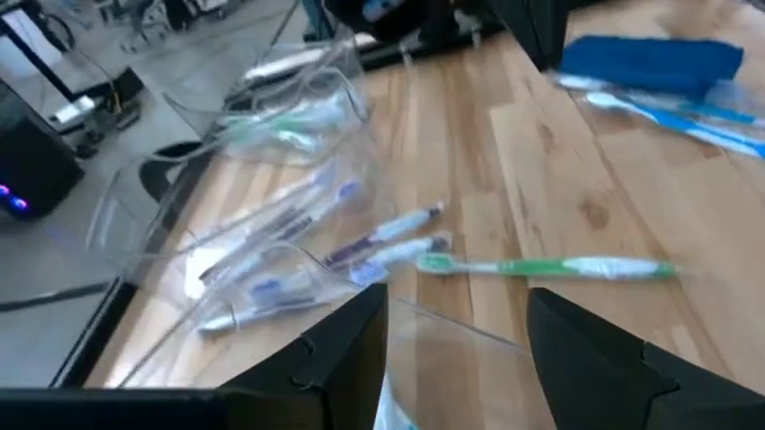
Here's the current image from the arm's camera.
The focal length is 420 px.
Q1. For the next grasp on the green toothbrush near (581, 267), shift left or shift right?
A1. Right

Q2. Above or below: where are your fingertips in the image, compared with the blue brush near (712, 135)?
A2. Below

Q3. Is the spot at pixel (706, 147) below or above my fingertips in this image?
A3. Above

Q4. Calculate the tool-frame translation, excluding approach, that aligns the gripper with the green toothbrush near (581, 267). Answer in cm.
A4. 10.6cm to the right, then 6.8cm down

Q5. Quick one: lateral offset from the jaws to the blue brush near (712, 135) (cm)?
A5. 23.7cm to the right

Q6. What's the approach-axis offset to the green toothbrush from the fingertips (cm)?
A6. 18.5cm

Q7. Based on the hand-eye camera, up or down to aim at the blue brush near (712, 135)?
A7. Up

